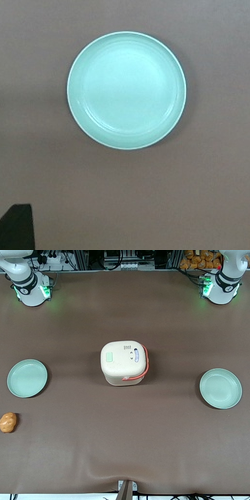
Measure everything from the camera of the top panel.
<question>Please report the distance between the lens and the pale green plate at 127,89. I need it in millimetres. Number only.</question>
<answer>636</answer>
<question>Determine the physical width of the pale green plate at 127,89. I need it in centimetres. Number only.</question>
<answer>19.8</answer>
